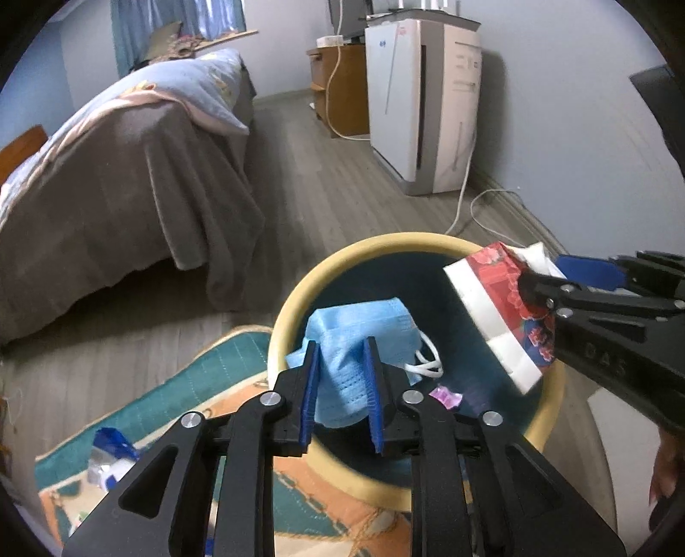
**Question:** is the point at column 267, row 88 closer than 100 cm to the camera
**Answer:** no

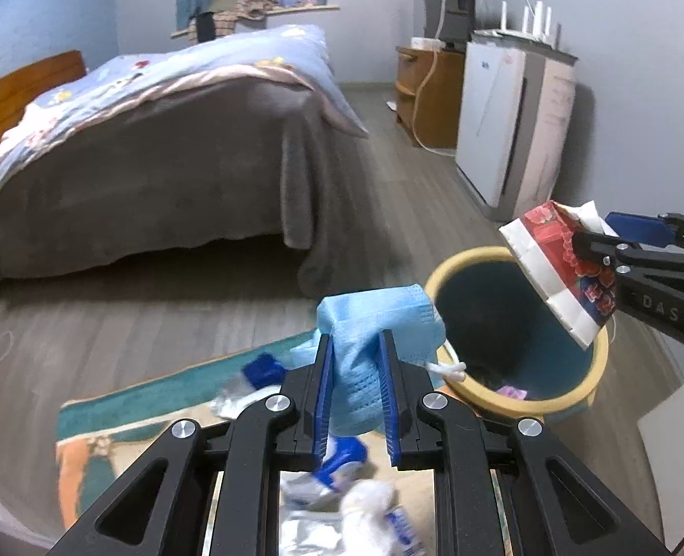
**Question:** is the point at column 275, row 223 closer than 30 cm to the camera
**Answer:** no

